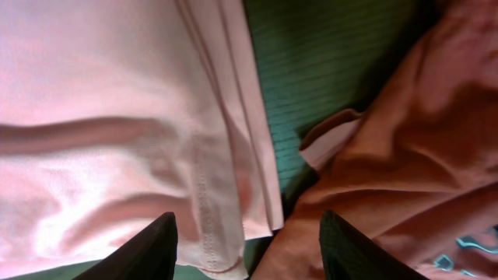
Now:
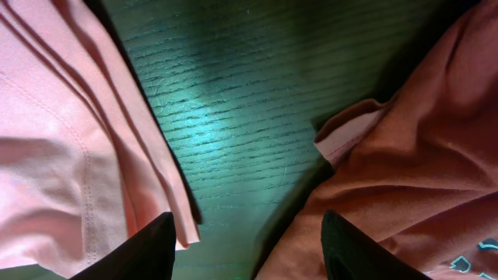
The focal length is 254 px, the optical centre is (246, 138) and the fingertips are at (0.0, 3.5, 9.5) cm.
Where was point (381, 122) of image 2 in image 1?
[360, 130]
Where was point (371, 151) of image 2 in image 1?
[352, 157]
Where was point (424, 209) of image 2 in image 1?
[402, 211]
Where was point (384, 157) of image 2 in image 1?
[364, 163]
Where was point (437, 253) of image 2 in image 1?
[417, 252]
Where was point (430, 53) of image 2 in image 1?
[400, 66]
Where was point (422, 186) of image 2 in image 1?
[398, 189]
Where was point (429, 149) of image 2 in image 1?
[404, 155]
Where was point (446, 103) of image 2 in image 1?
[416, 111]
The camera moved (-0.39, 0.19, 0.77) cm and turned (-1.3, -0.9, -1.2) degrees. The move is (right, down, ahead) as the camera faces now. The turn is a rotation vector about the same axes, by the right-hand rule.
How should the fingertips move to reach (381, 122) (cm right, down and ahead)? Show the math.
In image 1: (360, 130)
Lens distortion: small
With the camera's turn undone = (360, 130) rotated by (1.3, 0.9, 1.2) degrees = (365, 127)
Shift in x = 365 - 381 = -16 px
Pixels from centre = 365 - 246 = 119 px
Depth = (focal length · move right - pixels from centre · move ahead) / shift = (254 · (-0.39) - 119 · 0.77) / (-16) = (-99.06 - 91.63) / (-16) = -190.69 / (-16) = 11.9 cm
Right of the camera = (x - centre x) · depth / focal length = (381 - 246) · 11.9 / 254 = 6.3 cm
Down from the camera = (y - centre y) · depth / focal length = (122 - 138) · 11.9 / 254 = -0.7 cm
Offset = (right, down, depth) - fingertips = (6.3, -0.7, 11.9) - (0.0, 3.5, 9.5) = (6.3, -4.2, 2.4) cm
Between the fingers? no
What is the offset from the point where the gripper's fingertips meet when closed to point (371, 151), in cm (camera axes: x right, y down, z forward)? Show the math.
In image 1: (352, 157)
Lens distortion: small
With the camera's turn undone = (352, 157) rotated by (1.3, 0.9, 1.2) degrees = (356, 154)
Shift in x = 356 - 371 = -15 px
Pixels from centre = 356 - 246 = 110 px
Depth = (focal length · move right - pixels from centre · move ahead) / shift = (254 · (-0.39) - 110 · 0.77) / (-15) = (-99.06 - 84.7) / (-15) = -183.76 / (-15) = 12.3 cm
Right of the camera = (x - centre x) · depth / focal length = (371 - 246) · 12.3 / 254 = 6.1 cm
Down from the camera = (y - centre y) · depth / focal length = (151 - 138) · 12.3 / 254 = 0.6 cm
Offset = (right, down, depth) - fingertips = (6.1, 0.6, 12.3) - (0.0, 3.5, 9.5) = (6.1, -2.9, 2.8) cm
Between the fingers? no
